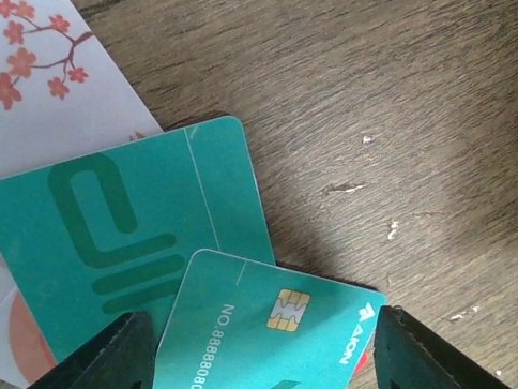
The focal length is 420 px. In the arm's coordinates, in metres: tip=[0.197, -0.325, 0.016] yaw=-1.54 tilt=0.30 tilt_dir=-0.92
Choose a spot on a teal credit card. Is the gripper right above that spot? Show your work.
Teal credit card: pixel (263, 344)
Spot straight below the gripper: (256, 315)
Offset right in the picture ≈ 0.002 m
Offset up in the picture ≈ -0.009 m
Picture right, in the arm's axes = (cos(yaw), sin(yaw)) = (cos(-1.54), sin(-1.54)) = (0.031, -1.000)
Picture up, in the arm's axes = (-sin(yaw), cos(yaw)) = (1.000, 0.031)
Move = offset right × picture right + offset up × picture up = 0.002 × (0.031, -1.000) + (-0.009) × (1.000, 0.031) = (-0.009, -0.002) m
Target = tip + move = (0.197, -0.325) + (-0.009, -0.002) = (0.188, -0.327) m
Distance to move = √((-0.009)² + (-0.002)²) = 0.009 m
Lined up (within 0.02 m)? 0.009 < 0.02, so yes
